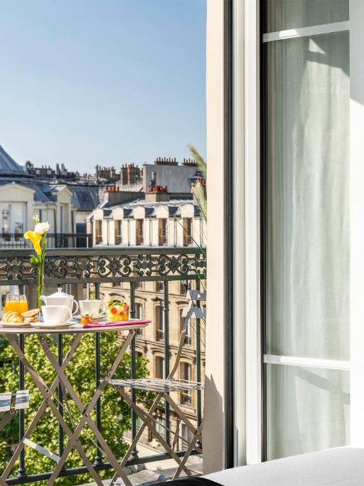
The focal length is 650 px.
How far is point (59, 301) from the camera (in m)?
3.268
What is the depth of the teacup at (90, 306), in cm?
348.8
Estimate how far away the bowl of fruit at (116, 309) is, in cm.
348.0
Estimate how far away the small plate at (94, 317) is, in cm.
357.8
